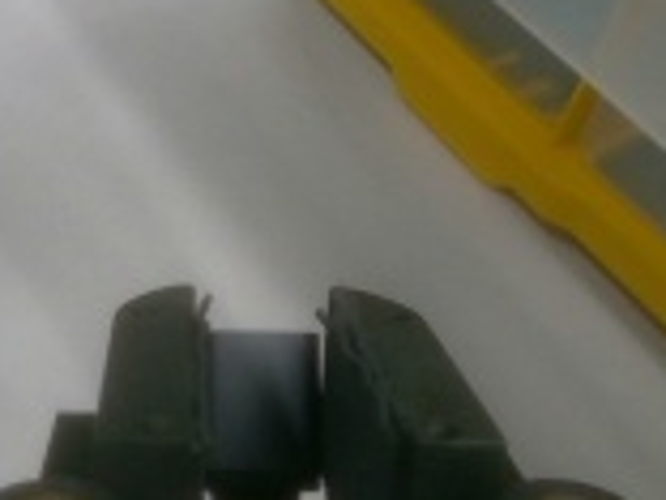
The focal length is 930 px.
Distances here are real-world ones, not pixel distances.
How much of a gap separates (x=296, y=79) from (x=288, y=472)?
10.58 inches

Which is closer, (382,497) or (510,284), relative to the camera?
(382,497)

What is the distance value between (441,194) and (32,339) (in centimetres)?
14.3

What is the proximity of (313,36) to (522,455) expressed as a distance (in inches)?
6.99

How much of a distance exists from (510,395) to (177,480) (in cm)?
21.3

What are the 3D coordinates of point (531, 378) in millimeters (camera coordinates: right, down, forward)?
(56, 38, 280)

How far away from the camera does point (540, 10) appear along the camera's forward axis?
18.2cm

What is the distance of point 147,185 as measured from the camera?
301 millimetres

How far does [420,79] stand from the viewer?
33.1 centimetres

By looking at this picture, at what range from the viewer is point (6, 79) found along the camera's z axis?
12.64 inches

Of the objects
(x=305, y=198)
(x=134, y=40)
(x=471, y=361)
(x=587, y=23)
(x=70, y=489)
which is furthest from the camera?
(x=134, y=40)

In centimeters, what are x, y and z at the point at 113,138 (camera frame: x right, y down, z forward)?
(-7.5, -3.8, 31.1)

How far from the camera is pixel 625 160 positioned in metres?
0.29

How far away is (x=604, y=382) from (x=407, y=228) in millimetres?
75

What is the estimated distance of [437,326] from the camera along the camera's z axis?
28.6 cm

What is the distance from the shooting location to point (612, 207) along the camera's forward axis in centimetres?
29.5

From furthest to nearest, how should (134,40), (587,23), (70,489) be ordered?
(134,40) > (587,23) > (70,489)

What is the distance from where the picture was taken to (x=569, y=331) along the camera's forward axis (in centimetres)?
29.3

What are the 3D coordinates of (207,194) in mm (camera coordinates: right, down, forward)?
(-42, -18, 303)

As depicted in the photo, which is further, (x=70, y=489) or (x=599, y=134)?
(x=599, y=134)

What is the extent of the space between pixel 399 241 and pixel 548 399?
6.7cm

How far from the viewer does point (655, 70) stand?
17.0 centimetres
